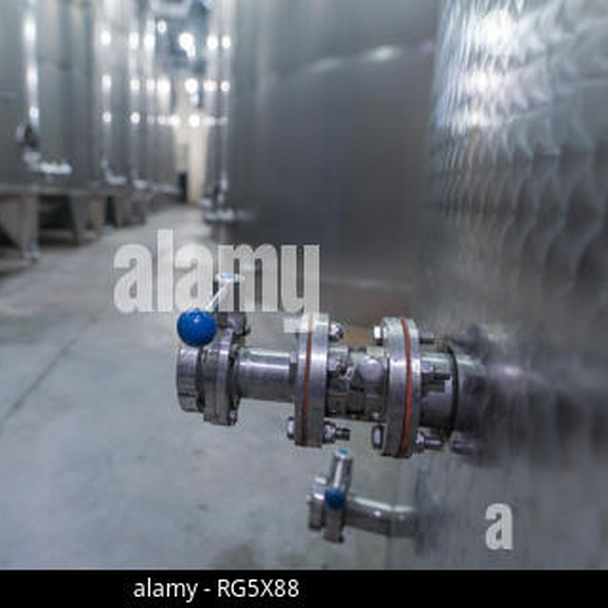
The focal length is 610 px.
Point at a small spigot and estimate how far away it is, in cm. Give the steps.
Location: (352, 506)
Opposite edges: (312, 489), (415, 532)
Apparent span = sqrt((415 - 312)^2 + (532 - 489)^2) = 112 px
Real span: about 19.1 cm
Depth = focal length * real span / apparent span = 610 * 19.1 / 112 = 104.0 cm
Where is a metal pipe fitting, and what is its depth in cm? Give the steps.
Location: (337, 380)
Opposite edges: (177, 369), (481, 399)
Apparent span = sqrt((481 - 177)^2 + (399 - 369)^2) = 305 px
Real span: about 39.7 cm
Depth = focal length * real span / apparent span = 610 * 39.7 / 305 = 79.4 cm
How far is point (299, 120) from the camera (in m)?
2.568
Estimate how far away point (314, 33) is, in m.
2.433
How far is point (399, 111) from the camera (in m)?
2.174
